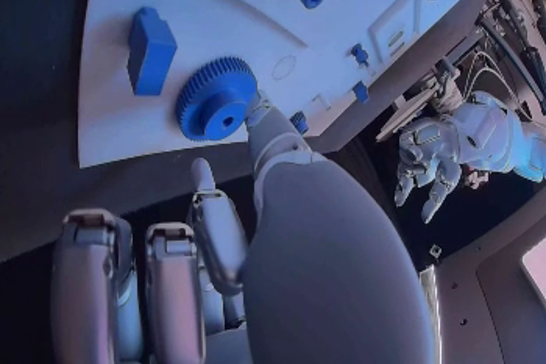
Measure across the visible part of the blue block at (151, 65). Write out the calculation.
Real span ~ 3.1 cm
Edges: (150, 96), (154, 10)
Span in pixels = sqrt((154 - 150)**2 + (96 - 10)**2) = 86 px
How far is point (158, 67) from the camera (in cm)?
7.0
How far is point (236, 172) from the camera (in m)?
0.329
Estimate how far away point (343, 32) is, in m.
0.154
